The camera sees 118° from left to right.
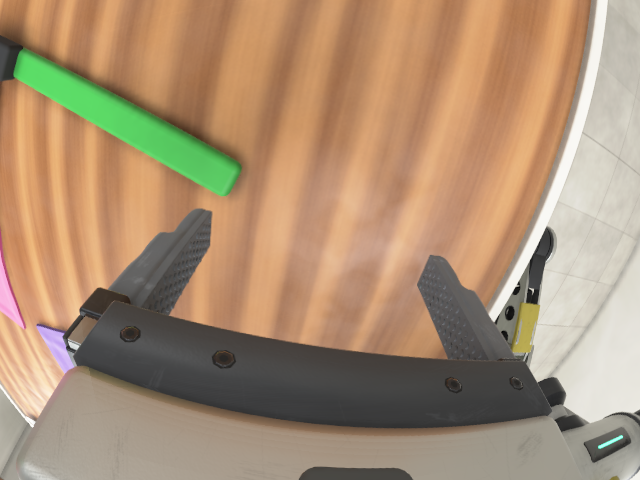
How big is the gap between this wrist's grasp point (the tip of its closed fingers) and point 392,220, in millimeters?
75

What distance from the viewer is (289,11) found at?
14.5 centimetres

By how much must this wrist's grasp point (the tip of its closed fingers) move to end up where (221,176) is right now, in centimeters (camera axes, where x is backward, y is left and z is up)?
(-2.7, 6.1, 4.4)

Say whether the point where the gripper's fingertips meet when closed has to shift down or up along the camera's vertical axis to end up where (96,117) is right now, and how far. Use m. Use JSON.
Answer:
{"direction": "up", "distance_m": 0.087}

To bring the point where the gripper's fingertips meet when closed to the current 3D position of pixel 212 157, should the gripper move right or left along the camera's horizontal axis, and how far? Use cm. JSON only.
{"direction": "left", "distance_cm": 6.5}

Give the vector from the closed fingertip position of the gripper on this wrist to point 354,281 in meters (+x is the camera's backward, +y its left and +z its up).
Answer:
(-0.077, -0.025, -0.026)

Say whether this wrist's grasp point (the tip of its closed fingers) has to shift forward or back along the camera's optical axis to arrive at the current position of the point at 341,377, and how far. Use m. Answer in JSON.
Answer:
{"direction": "back", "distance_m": 0.094}

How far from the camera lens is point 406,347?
0.867 feet

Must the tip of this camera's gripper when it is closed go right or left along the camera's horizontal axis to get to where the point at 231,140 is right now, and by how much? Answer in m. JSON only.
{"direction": "left", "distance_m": 0.056}

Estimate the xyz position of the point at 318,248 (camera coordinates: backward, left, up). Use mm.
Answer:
(-217, 1, -6)

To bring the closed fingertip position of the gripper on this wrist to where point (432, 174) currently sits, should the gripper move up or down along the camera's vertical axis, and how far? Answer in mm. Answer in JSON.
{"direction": "up", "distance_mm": 48}

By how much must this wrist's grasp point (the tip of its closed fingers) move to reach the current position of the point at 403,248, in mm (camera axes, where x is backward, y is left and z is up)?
(-64, -59, -1)

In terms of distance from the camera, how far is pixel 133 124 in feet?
0.532

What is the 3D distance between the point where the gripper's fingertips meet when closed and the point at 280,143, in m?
0.075

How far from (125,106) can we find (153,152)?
3.7cm

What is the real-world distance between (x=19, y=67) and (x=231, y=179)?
0.210 metres

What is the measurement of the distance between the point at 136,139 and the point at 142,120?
1.3 cm

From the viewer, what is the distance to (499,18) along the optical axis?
0.140m

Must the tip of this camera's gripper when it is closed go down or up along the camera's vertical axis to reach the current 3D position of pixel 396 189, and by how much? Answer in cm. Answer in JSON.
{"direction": "up", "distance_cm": 3.8}

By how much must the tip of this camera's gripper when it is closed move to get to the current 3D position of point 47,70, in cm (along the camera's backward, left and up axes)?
(1.6, 19.6, 12.7)
